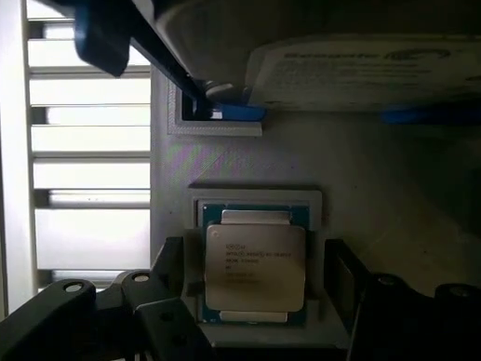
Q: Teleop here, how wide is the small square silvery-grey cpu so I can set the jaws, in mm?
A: 41
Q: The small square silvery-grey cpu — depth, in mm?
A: 152
